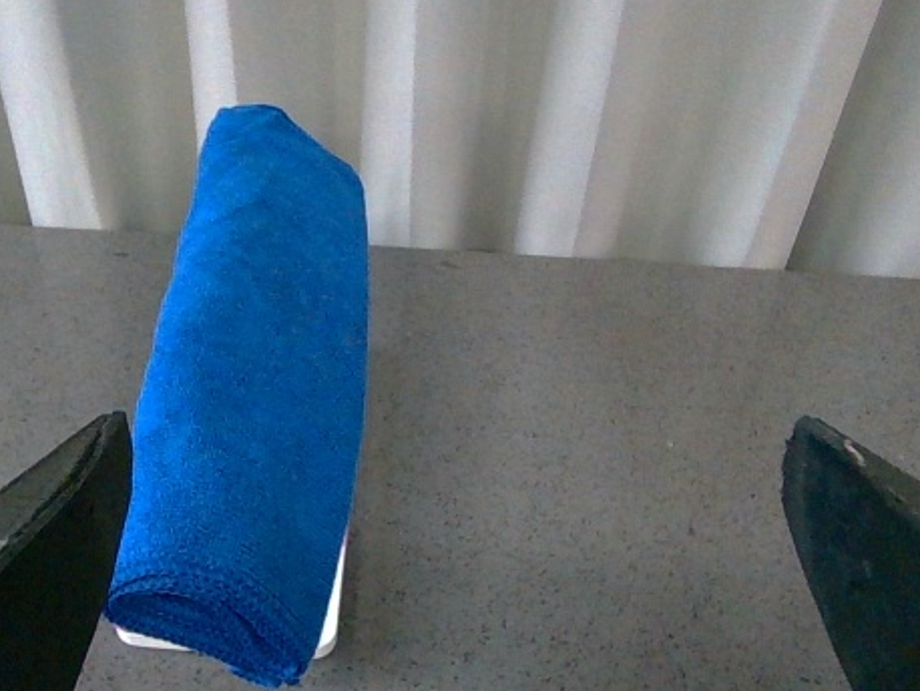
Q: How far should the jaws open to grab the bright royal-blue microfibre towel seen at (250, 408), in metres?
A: 0.089 m wide.
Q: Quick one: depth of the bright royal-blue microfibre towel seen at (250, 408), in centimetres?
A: Maybe 30.4 cm.
